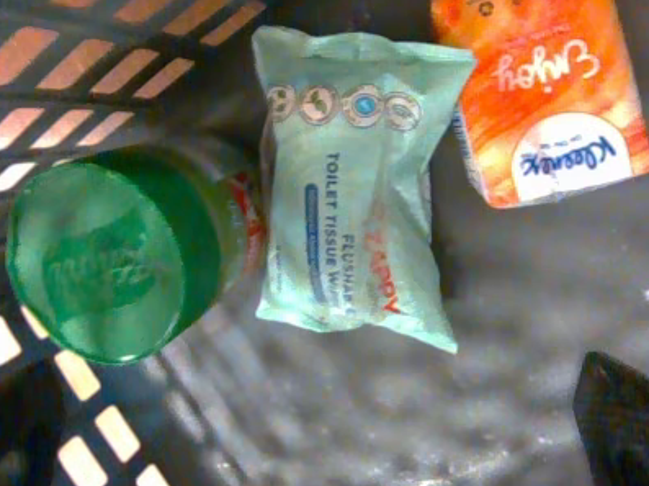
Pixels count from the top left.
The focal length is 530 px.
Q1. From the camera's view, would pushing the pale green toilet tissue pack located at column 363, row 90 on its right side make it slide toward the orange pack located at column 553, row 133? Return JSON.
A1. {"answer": "no"}

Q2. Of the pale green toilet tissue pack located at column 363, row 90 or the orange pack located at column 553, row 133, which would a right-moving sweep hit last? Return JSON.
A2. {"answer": "the orange pack"}

